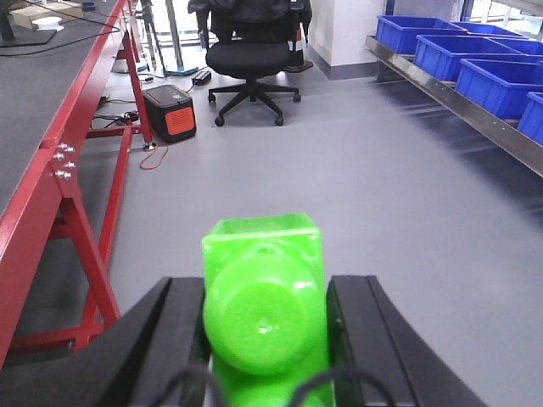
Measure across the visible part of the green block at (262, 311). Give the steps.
Actual size: about 2.8 cm
Opposite edges: (203, 314), (325, 308)
Apparent size = sqrt((325 - 203)^2 + (314 - 308)^2) = 122 px
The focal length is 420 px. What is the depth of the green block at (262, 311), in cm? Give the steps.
Distance = focal length * actual size / apparent size = 420 * 2.8 / 122 = 9.6 cm
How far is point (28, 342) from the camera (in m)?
1.24
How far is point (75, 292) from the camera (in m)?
1.57
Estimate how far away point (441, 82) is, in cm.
213.1
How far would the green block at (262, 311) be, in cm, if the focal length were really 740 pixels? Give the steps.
Distance = focal length * actual size / apparent size = 740 * 2.8 / 122 = 17.0 cm
